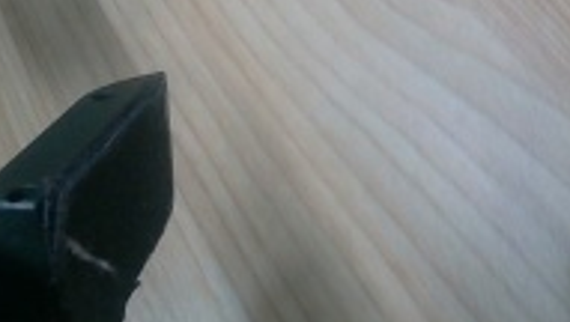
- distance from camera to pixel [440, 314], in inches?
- 4.5 in
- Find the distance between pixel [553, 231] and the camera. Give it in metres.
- 0.118 m
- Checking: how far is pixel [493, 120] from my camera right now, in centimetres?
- 13.1 cm
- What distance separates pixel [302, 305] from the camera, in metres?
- 0.121 m
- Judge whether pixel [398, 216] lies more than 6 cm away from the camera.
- Yes
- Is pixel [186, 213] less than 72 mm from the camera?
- No
